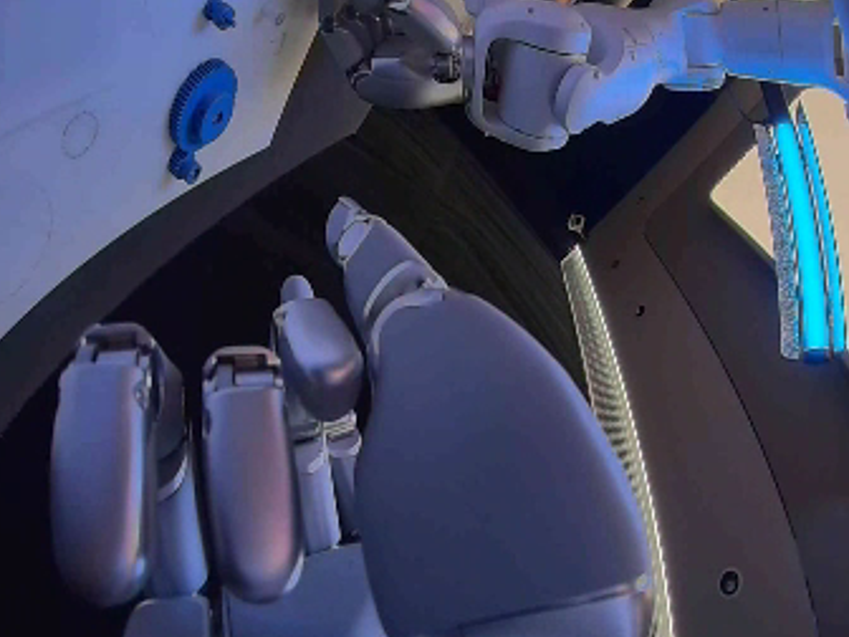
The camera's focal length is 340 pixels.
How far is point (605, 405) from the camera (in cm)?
174.6
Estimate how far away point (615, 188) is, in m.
2.517
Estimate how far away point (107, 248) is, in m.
0.206
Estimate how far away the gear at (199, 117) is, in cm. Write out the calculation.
Actual size: about 5.7 cm
Edge pixels: (191, 153), (214, 59)
Size in the image = sqrt((214 - 191)^2 + (153 - 59)^2) = 97 px
Depth = focal length * actual size / size in the image = 340 * 5.7 / 97 = 20.0 cm
